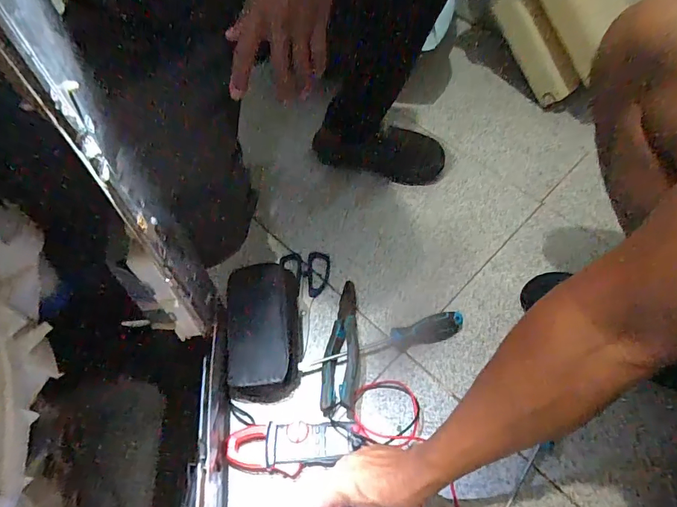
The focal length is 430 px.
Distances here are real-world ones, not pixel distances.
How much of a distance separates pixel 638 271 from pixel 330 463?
40.8 cm

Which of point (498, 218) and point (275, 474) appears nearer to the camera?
point (275, 474)

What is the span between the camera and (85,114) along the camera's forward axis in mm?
277

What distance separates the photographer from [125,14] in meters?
0.467

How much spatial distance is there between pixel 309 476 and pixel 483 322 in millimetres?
338

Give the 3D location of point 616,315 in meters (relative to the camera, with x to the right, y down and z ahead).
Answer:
(0.213, 0.048, 0.316)

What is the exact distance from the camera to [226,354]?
1.922 ft

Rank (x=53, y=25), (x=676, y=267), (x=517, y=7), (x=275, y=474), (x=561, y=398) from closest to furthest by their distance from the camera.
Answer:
(x=53, y=25) < (x=676, y=267) < (x=561, y=398) < (x=275, y=474) < (x=517, y=7)

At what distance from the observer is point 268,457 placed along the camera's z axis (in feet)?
1.766

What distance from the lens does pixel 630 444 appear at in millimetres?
539

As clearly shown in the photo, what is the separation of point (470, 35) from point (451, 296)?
0.681 m

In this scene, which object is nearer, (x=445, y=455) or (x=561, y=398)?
(x=561, y=398)

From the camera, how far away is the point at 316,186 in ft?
2.723

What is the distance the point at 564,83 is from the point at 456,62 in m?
0.405

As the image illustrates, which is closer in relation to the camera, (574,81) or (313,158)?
(313,158)

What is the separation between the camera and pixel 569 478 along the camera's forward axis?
0.541 metres

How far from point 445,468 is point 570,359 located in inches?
6.50

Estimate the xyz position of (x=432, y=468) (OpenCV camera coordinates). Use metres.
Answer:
(0.093, 0.212, 0.415)

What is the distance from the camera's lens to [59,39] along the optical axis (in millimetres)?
263

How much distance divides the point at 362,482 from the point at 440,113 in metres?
0.746

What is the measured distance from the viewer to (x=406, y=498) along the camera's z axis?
1.389ft

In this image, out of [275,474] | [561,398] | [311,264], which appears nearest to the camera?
[561,398]

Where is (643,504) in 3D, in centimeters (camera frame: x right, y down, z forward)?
(38.4, 31.6, 51.5)
